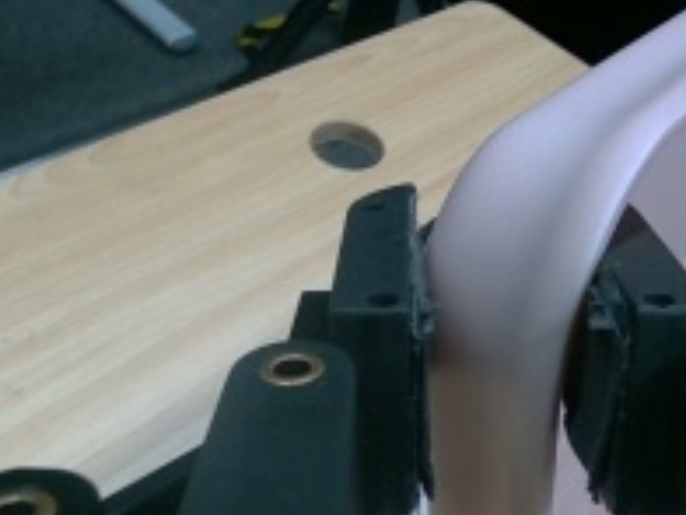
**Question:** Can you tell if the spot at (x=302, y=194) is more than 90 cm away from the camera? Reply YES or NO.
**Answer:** NO

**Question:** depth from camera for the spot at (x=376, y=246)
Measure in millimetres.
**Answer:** That's 97 mm.

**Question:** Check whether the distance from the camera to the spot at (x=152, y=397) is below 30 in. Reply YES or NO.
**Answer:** YES

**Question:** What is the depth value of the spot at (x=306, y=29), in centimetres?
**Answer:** It's roughly 154.8 cm from the lens.

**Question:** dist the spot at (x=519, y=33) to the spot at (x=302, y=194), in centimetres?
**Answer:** 29.2 cm

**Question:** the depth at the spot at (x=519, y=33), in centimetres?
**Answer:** It's 64.5 cm away.

